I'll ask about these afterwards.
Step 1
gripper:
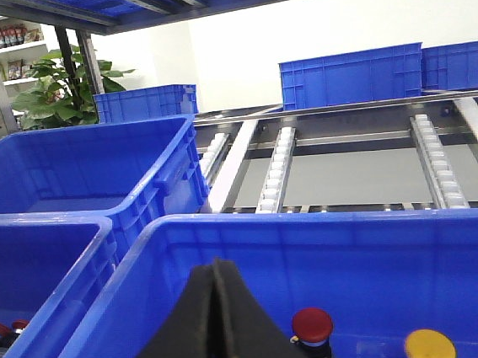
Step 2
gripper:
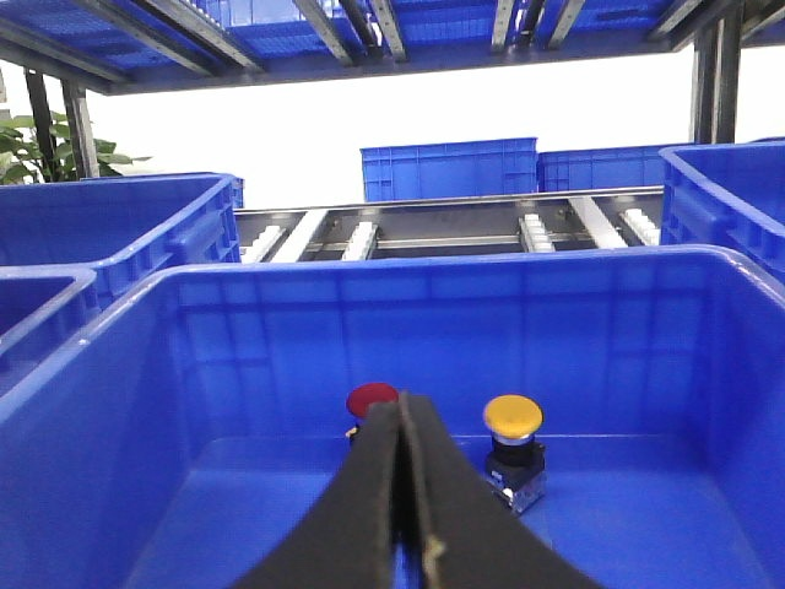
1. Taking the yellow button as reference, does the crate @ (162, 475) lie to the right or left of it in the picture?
left
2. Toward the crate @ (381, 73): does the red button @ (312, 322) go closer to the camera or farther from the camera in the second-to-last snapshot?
farther
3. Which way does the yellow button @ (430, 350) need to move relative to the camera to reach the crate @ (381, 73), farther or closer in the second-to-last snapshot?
farther
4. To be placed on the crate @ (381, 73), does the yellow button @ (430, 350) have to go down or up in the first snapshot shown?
up
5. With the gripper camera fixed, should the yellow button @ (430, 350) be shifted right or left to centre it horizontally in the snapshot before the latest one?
left
